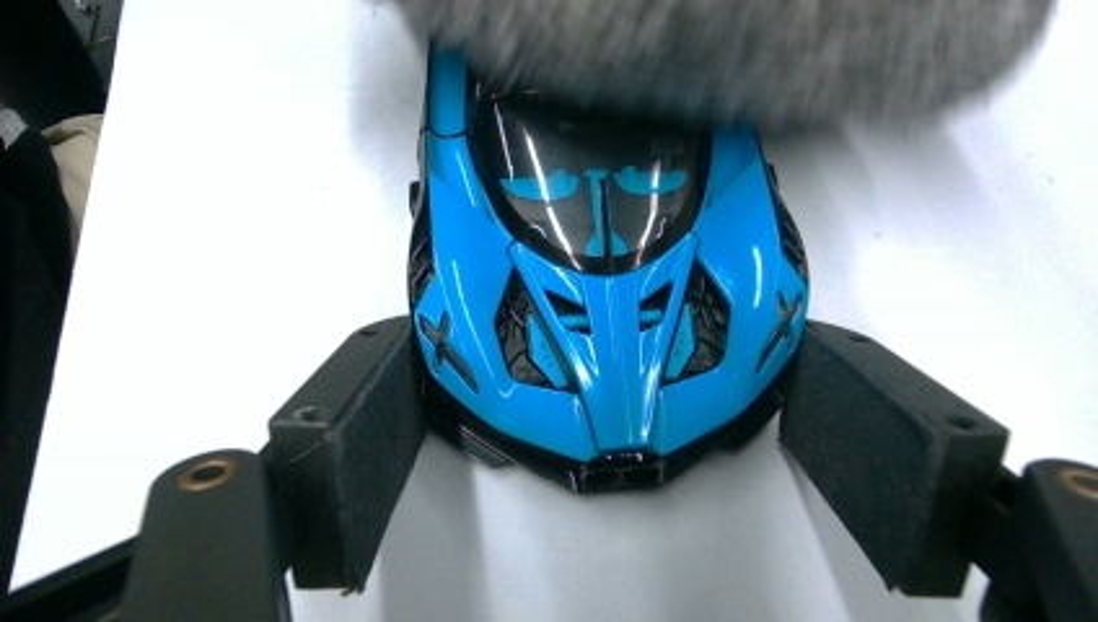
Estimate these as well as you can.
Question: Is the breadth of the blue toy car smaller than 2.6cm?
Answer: No

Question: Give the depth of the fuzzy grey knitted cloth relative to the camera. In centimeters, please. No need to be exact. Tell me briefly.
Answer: Somewhere near 9cm.

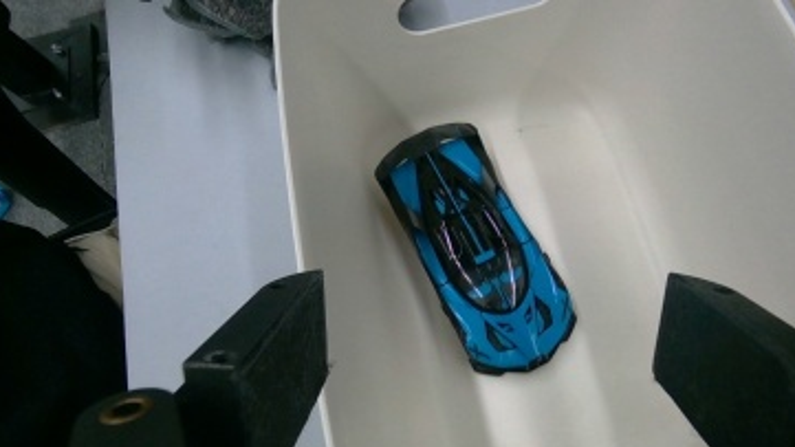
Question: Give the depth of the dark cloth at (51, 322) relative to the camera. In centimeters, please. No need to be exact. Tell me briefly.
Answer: Somewhere near 36cm.

